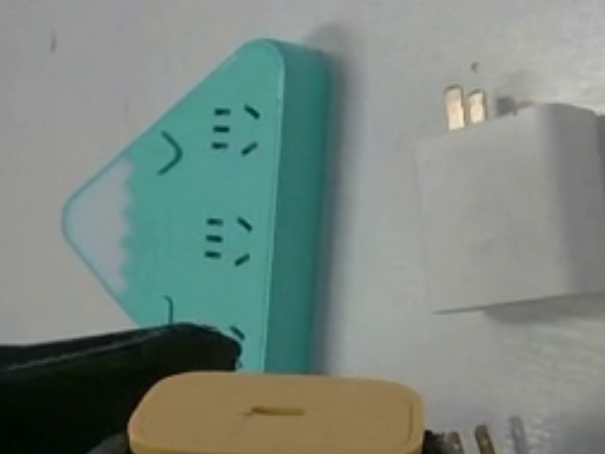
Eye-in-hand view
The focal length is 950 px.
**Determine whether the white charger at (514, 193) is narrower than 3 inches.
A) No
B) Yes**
B) Yes

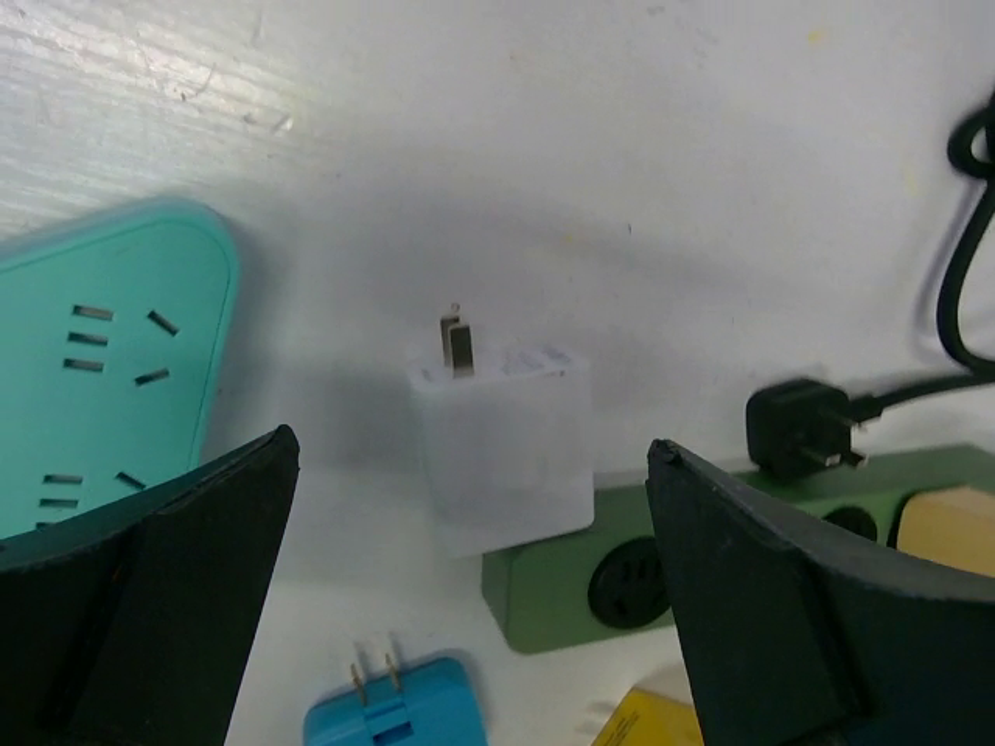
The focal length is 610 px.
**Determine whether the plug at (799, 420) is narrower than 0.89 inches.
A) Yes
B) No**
B) No

